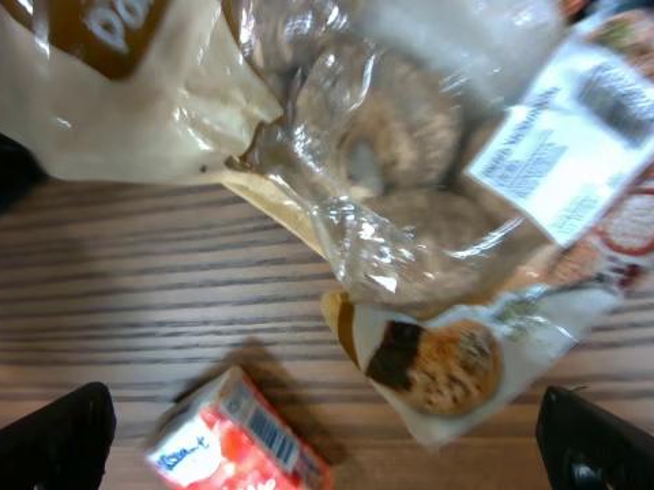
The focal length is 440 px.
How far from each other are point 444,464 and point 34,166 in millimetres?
211

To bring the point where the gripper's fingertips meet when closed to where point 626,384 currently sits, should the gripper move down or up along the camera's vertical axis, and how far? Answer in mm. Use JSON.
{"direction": "down", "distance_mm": 19}

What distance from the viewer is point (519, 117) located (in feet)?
0.390

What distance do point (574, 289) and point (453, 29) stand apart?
0.290 feet

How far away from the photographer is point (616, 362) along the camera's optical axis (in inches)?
6.57

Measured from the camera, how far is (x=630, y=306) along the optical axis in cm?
15.9

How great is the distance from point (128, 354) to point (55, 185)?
0.083 meters

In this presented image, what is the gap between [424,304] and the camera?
146 mm

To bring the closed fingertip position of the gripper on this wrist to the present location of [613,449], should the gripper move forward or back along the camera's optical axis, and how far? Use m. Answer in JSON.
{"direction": "back", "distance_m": 0.024}

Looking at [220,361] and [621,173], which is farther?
[220,361]

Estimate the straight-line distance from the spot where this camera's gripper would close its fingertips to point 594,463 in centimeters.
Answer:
5.1

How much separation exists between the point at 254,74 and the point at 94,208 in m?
0.095

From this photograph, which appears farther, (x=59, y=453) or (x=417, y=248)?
(x=417, y=248)

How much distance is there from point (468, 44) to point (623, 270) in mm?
87

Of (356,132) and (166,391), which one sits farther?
(166,391)

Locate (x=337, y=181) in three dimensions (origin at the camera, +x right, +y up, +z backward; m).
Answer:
(0.003, 0.019, -0.134)

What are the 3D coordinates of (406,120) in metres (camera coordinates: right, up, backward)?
(0.022, 0.035, -0.124)

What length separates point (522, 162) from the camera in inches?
4.83

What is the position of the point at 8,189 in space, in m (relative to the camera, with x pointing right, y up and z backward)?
(-0.119, 0.021, -0.163)

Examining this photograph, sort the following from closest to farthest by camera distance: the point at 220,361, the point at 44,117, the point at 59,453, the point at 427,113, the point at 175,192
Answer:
the point at 59,453 < the point at 427,113 < the point at 44,117 < the point at 175,192 < the point at 220,361

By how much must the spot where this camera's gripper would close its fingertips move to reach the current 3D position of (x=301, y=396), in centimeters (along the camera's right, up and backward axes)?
(-1.1, -3.4, -10.4)

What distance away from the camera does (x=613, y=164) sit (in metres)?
0.126

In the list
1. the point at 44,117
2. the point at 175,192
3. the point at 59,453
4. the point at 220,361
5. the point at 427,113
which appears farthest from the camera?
the point at 220,361

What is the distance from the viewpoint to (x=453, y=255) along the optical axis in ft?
0.435

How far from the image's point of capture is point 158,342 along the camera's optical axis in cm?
20.2

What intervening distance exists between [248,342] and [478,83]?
136 millimetres

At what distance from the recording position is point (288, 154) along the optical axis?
0.137m
